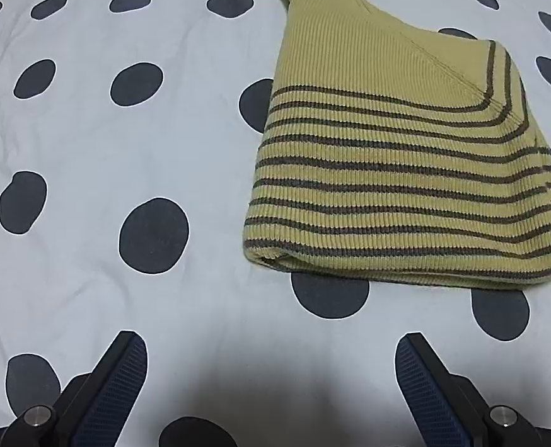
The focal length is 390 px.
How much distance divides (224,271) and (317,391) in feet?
0.39

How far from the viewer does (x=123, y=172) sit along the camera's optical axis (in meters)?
0.34

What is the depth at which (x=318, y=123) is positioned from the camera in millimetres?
308

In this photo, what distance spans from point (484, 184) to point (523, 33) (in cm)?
37.0

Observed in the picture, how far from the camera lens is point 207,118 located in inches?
14.59

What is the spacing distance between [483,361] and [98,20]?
1.981 feet

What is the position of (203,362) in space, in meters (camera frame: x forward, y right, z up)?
(0.279, -0.055, -0.106)

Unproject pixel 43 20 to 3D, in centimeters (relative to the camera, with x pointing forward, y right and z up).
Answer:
(45.3, -35.1, 31.1)

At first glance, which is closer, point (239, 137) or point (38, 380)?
point (38, 380)

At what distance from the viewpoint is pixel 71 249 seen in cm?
31.2

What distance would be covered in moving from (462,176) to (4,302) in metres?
0.42

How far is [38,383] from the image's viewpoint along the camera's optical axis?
26.3 centimetres

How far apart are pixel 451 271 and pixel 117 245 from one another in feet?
0.91

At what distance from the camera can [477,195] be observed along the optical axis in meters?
0.29

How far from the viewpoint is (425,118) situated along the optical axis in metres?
0.31

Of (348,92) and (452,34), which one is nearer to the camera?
(348,92)

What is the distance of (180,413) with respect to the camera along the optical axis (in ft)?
0.87

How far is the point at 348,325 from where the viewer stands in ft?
0.96

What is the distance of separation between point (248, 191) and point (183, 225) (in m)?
0.06

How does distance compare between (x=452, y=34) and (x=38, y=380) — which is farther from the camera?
(x=452, y=34)

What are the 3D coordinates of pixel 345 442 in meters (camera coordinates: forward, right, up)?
(0.261, 0.054, -0.169)
